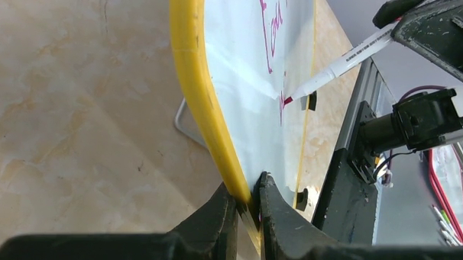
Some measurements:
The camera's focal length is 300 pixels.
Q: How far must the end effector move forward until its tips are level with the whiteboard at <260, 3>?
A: approx. 3.3 cm
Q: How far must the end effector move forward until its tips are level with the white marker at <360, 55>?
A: approx. 7.6 cm
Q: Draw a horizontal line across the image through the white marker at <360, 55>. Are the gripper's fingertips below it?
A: yep
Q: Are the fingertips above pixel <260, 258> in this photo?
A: yep
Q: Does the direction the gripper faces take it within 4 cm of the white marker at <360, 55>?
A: nope
